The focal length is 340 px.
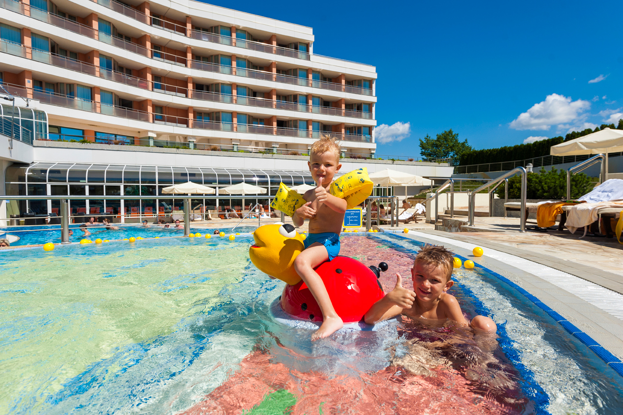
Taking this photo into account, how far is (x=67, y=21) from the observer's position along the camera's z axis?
963 inches

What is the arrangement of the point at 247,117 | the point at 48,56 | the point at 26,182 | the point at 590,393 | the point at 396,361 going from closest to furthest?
1. the point at 590,393
2. the point at 396,361
3. the point at 26,182
4. the point at 48,56
5. the point at 247,117

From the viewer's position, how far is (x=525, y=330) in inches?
107

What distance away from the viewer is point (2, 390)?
204cm

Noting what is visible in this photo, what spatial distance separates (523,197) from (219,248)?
23.7 ft

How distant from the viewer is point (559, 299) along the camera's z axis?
3.09 meters

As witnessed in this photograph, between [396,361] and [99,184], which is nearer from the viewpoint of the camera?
[396,361]

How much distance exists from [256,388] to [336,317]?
2.53ft

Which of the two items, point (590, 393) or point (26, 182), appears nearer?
point (590, 393)

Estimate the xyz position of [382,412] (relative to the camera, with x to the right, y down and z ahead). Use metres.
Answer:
(0.37, 1.08, 1.81)

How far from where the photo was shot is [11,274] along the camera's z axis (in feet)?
16.3

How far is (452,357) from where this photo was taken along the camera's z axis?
92.1 inches

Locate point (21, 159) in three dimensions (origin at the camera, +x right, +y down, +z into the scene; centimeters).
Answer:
(-1474, -242, 1750)

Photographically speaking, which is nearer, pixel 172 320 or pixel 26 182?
pixel 172 320

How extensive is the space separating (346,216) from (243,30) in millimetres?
31520

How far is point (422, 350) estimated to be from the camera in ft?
8.02

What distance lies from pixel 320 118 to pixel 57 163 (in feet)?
80.8

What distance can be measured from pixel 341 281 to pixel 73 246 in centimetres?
698

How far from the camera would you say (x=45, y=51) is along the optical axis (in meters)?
23.6

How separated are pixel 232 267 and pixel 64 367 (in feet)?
11.2

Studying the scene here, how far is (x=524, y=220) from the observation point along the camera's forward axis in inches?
324

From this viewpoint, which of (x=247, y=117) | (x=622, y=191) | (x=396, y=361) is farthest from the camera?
(x=247, y=117)

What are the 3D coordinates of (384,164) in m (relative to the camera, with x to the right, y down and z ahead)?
(7.26, -4.27, 34.38)
